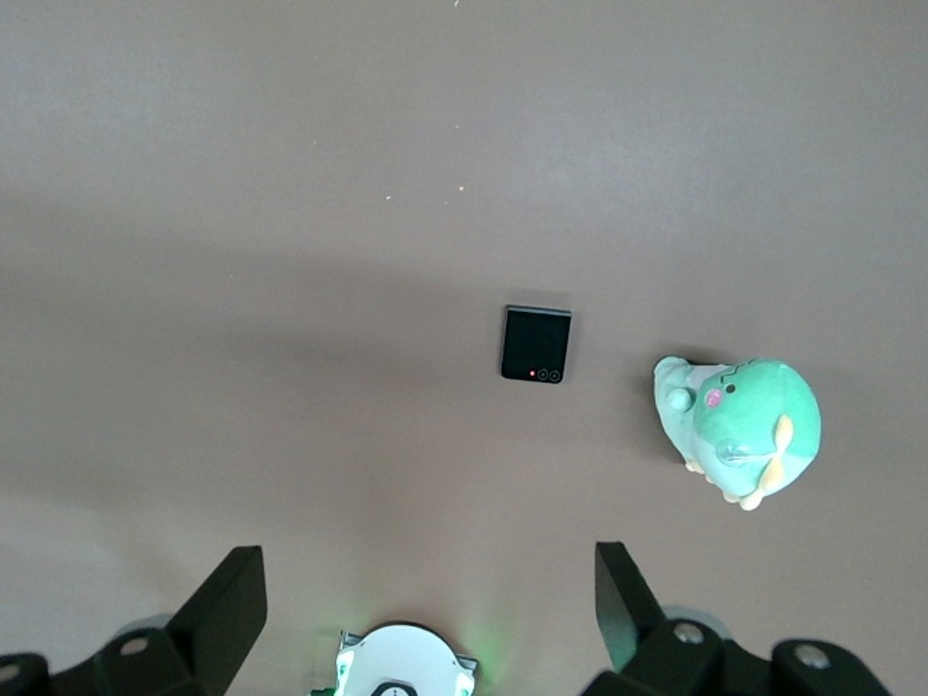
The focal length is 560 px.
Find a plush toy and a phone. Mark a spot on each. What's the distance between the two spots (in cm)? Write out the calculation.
Plush toy: pixel (740, 428), depth ~ 47.0 cm
Phone: pixel (535, 344), depth ~ 63.5 cm
Gap in the image plane ~ 16.9 cm
Depth gap = 63.5 - 47.0 = 16.5 cm
Total distance = sqrt(gap in the image plane**2 + depth gap**2) = sqrt(16.9**2 + 16.5**2) = 23.6 cm
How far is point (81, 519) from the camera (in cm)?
75.2
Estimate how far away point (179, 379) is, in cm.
68.9
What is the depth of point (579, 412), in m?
0.655
